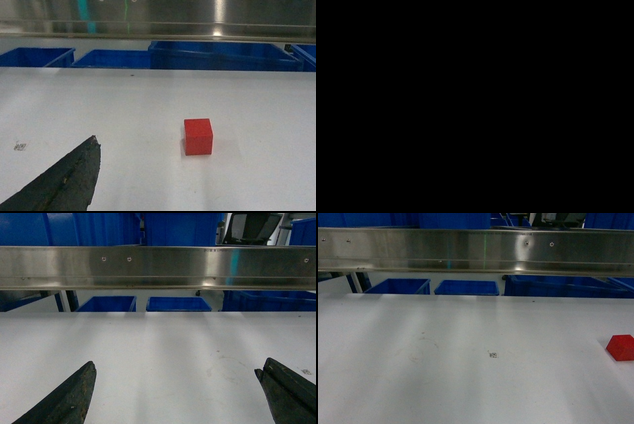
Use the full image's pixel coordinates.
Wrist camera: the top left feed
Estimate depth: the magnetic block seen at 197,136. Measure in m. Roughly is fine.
The magnetic block seen at 197,136 sits about 0.35 m away.
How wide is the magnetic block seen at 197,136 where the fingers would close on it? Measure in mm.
Close to 37 mm.
